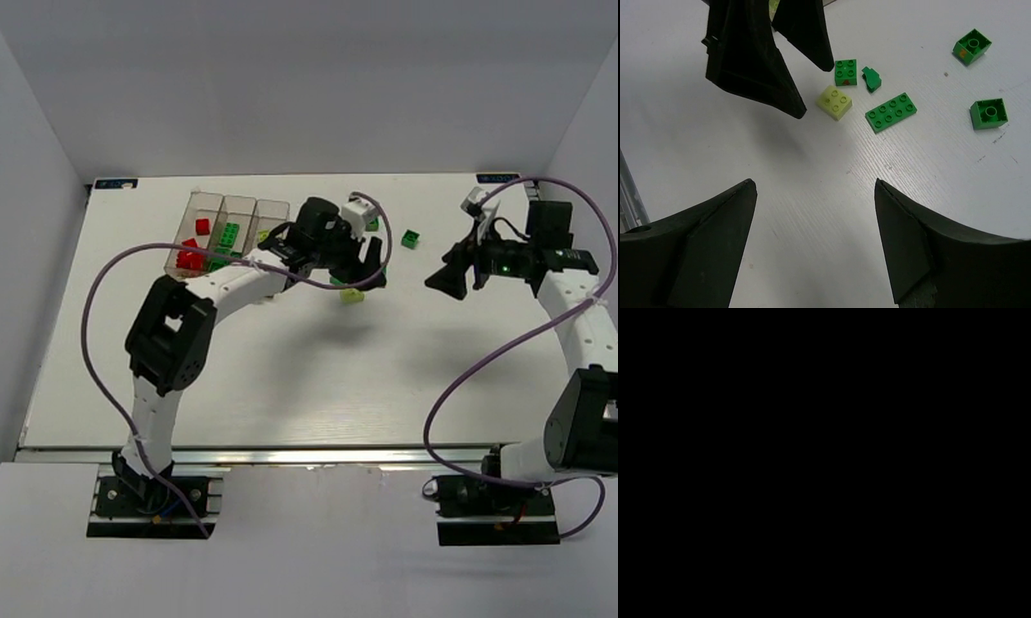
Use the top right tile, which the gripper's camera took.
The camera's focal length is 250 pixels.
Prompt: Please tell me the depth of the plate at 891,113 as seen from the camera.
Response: Roughly 34.5 centimetres.

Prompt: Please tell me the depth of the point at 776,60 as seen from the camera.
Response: Roughly 18.6 centimetres.

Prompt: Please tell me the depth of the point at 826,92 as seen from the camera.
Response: Roughly 36.0 centimetres.

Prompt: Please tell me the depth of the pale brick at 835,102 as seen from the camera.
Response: Roughly 35.2 centimetres.

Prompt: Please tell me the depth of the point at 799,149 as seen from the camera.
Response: Roughly 36.4 centimetres.

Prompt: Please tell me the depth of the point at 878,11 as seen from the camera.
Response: Roughly 39.8 centimetres.

